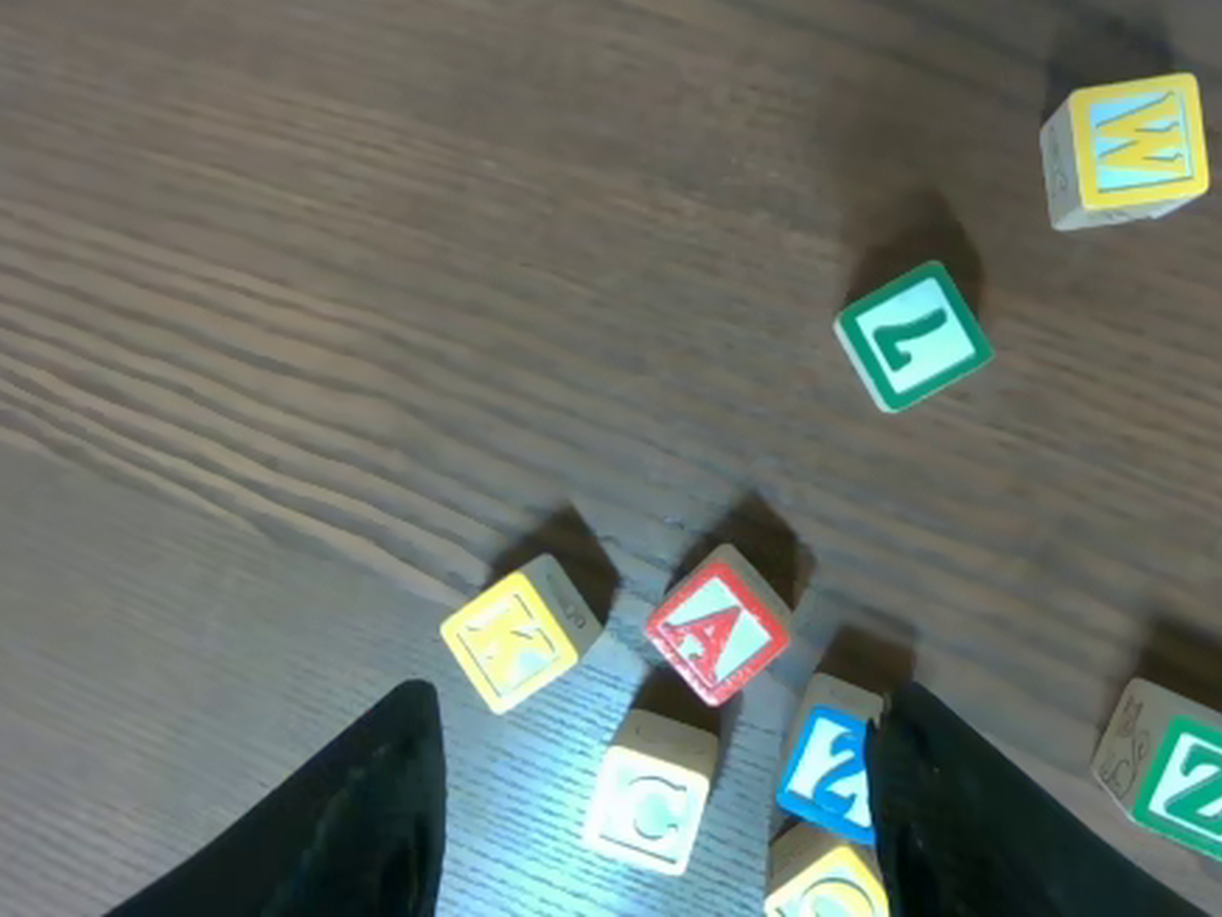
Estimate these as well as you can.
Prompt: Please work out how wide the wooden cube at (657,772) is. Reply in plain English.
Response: About 2.9 centimetres, judging by the image.

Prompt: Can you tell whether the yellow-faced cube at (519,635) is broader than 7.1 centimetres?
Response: No.

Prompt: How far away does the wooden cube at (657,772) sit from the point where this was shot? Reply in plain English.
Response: I'd say 24.5 centimetres.

